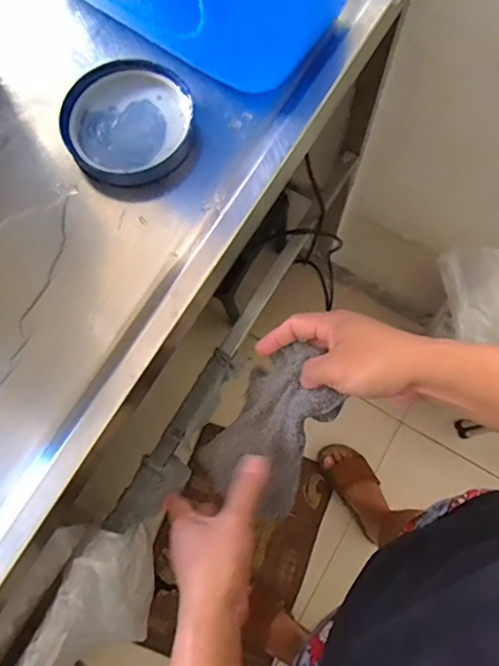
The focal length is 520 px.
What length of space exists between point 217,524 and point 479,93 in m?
0.66

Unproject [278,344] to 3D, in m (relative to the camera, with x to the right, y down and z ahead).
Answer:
(0.025, 0.010, 0.460)

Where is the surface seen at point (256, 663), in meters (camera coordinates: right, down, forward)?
(0.015, 0.724, 1.141)

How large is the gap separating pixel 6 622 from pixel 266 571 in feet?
2.00

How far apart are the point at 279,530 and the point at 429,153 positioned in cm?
86.3

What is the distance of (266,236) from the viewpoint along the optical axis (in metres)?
0.94

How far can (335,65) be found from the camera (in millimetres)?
512

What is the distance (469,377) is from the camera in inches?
14.29

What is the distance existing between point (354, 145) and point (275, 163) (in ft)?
1.63

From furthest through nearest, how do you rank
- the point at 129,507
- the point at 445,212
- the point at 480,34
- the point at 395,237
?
1. the point at 395,237
2. the point at 445,212
3. the point at 129,507
4. the point at 480,34

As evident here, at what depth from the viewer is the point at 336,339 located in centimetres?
40.9

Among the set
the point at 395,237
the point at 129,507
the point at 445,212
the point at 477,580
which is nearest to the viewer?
the point at 477,580

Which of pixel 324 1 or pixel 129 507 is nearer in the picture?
pixel 324 1

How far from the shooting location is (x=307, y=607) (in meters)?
1.17

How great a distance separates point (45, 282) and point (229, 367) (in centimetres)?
41.8

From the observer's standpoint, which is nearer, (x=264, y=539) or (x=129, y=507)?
(x=129, y=507)

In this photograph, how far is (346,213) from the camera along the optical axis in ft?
3.74

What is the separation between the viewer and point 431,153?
0.85 m

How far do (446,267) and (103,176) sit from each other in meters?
0.67

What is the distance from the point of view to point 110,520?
76.7 cm

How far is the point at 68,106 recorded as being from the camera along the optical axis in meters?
0.48

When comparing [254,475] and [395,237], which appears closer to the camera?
[254,475]

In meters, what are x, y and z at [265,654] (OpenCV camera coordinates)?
(0.036, 0.715, 1.158)
